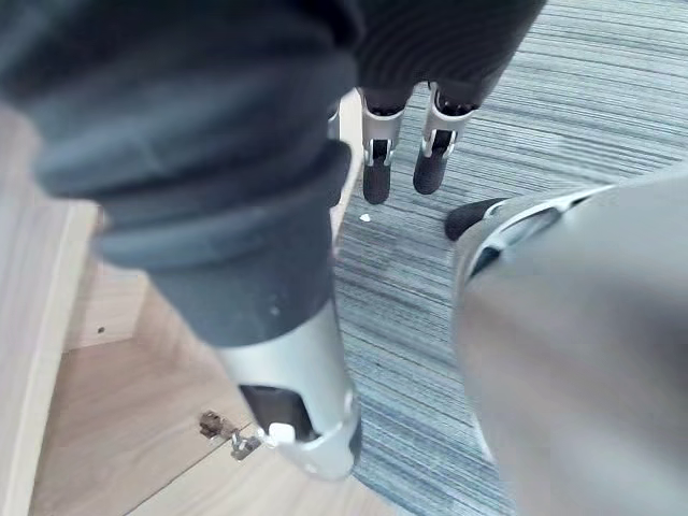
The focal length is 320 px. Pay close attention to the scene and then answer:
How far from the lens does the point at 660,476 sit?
0.070 metres

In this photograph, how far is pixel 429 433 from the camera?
56.9 cm

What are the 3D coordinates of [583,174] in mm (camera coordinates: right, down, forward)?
(375, -143, 490)

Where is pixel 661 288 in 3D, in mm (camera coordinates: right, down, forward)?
(91, 5, 90)

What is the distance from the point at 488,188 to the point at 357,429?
541 mm

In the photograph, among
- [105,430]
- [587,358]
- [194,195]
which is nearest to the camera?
[194,195]

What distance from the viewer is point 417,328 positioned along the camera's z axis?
1.884ft

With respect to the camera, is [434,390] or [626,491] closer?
[626,491]

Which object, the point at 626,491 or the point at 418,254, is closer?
the point at 626,491

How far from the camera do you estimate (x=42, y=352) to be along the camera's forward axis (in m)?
0.228

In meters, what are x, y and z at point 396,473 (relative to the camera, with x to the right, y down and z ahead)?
(0.111, 0.371, 0.589)

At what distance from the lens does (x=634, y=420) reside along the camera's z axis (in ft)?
0.256

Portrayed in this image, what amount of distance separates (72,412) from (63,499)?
0.139m

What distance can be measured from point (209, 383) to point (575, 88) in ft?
2.589

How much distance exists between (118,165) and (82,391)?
59.5cm

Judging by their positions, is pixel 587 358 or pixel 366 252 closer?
pixel 587 358

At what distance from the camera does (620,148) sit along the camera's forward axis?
473mm

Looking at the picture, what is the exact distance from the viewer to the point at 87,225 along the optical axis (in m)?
0.225

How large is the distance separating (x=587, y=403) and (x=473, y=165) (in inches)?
20.70

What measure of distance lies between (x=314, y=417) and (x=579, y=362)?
0.257ft

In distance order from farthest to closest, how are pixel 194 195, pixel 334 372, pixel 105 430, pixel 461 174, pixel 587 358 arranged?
pixel 461 174
pixel 105 430
pixel 587 358
pixel 334 372
pixel 194 195

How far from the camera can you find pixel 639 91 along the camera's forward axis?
46.4 centimetres

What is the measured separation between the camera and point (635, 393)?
0.264 ft
